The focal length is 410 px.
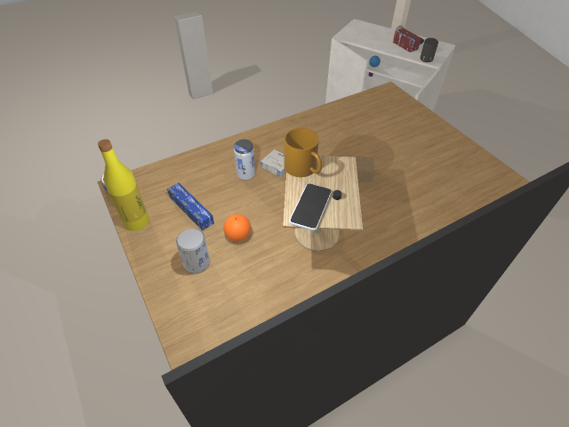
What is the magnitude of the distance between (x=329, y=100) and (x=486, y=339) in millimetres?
1724

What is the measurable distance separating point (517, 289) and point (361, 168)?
1.355m

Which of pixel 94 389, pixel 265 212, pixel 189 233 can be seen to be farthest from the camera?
pixel 94 389

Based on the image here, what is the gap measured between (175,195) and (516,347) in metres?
1.710

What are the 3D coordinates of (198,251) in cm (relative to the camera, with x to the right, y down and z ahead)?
(-22.1, 9.7, 104.2)

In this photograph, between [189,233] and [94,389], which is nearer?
[189,233]

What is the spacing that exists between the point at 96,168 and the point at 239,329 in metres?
2.110

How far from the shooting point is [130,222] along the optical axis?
3.857ft

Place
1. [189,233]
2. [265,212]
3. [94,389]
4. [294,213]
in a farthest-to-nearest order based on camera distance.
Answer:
[94,389] > [265,212] > [189,233] > [294,213]

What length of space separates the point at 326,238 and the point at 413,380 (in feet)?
3.323

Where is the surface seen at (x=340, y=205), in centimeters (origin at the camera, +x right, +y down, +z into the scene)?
(14.1, -2.1, 102.5)

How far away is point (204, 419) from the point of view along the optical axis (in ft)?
3.177

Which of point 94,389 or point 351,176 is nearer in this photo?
point 351,176

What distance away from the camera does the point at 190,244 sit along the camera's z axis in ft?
3.403

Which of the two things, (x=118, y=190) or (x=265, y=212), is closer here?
(x=118, y=190)

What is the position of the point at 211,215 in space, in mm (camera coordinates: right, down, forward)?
(-216, 7, 1194)

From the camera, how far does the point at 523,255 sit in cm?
224.6

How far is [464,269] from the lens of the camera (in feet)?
4.198

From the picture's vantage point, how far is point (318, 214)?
992 mm

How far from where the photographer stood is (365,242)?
118.3 cm

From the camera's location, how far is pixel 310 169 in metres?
1.075

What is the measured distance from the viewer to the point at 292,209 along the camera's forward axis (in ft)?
3.328

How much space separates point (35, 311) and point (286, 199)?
1.653 metres
